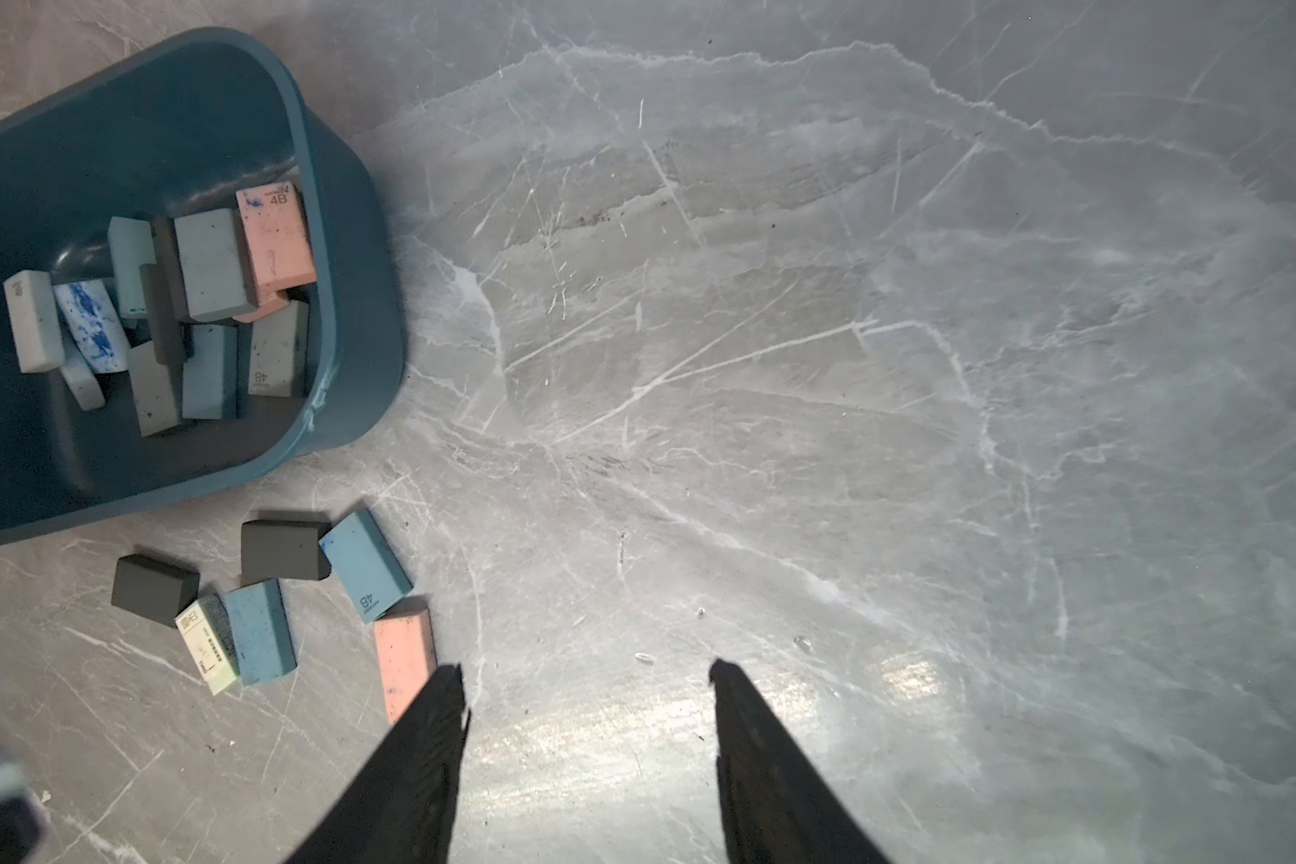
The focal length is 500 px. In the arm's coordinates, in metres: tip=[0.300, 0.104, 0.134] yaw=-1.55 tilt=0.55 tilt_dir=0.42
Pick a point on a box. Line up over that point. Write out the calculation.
Box: pixel (324, 205)
Going straight down, the gripper lands at: (657, 546)
Gap right in the image ≈ -0.114 m
Gap up in the image ≈ 0.121 m
Image right, in the arm's axes = (cos(yaw), sin(yaw)) = (cos(-1.55), sin(-1.55)) = (0.021, -1.000)
Image up, in the arm's axes = (-sin(yaw), cos(yaw)) = (1.000, 0.021)
Move = gap right × image right + gap up × image up = -0.114 × (0.021, -1.000) + 0.121 × (1.000, 0.021) = (0.119, 0.117) m
New position = tip + move = (0.300, 0.104) + (0.119, 0.117) = (0.419, 0.221) m
Length of the move = √(0.119² + 0.117²) = 0.167 m
Lined up already (within 0.02 m)? 0.167 ≥ 0.02, so no
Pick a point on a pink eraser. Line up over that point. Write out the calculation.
Pink eraser: pixel (405, 650)
Going straight down, the gripper lands at: (657, 546)
Gap right in the image ≈ -0.113 m
Gap up in the image ≈ -0.049 m
Image right, in the arm's axes = (cos(yaw), sin(yaw)) = (cos(-1.55), sin(-1.55)) = (0.021, -1.000)
Image up, in the arm's axes = (-sin(yaw), cos(yaw)) = (1.000, 0.021)
Move = gap right × image right + gap up × image up = -0.113 × (0.021, -1.000) + (-0.049) × (1.000, 0.021) = (-0.051, 0.112) m
New position = tip + move = (0.300, 0.104) + (-0.051, 0.112) = (0.249, 0.216) m
Length of the move = √((-0.051)² + 0.112²) = 0.123 m
Lined up already (within 0.02 m)? 0.123 ≥ 0.02, so no
